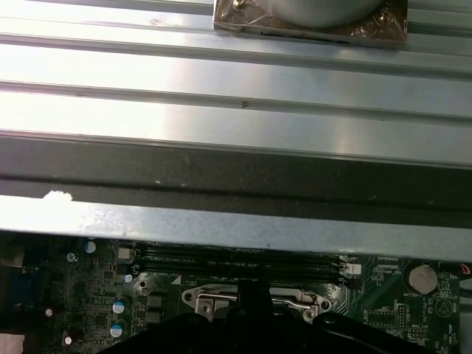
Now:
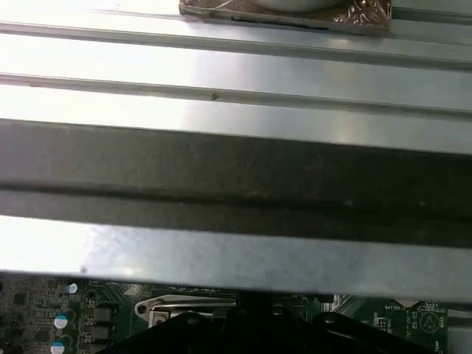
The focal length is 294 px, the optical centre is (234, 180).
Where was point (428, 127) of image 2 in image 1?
[439, 132]
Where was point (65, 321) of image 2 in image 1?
[122, 307]
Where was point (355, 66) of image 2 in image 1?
[372, 76]
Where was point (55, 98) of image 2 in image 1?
[101, 107]
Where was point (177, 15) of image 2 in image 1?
[210, 29]
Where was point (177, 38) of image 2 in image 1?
[210, 51]
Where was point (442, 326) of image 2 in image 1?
[454, 311]
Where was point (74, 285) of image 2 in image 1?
[130, 276]
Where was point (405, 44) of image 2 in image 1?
[419, 56]
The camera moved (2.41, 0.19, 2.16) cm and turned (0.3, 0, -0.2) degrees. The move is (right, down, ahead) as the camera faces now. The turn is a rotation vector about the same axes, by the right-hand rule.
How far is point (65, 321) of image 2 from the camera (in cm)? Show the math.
Match in image 1: (122, 307)
Lens distortion: small
With the camera's turn undone = (122, 307) rotated by (-0.3, 0, 0.2) degrees = (121, 308)
Disparity in x = 121 - 65 = 56 px
Pixels from centre = 121 - 234 = -113 px
Depth = (focal length · move right - pixels from centre · move ahead) / disparity = (294 · 2.41 - (-113) · 2.16) / 56 = (708.54 - (-244.08)) / 56 = 952.62 / 56 = 17.0 cm
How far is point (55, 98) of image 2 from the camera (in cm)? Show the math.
Match in image 1: (101, 107)
Lens distortion: small
With the camera's turn undone = (101, 107) rotated by (-0.3, 0, 0.2) degrees = (101, 108)
Disparity in x = 101 - 55 = 46 px
Pixels from centre = 101 - 234 = -133 px
Depth = (focal length · move right - pixels from centre · move ahead) / disparity = (294 · 2.41 - (-133) · 2.16) / 46 = (708.54 - (-287.28)) / 46 = 995.82 / 46 = 21.6 cm
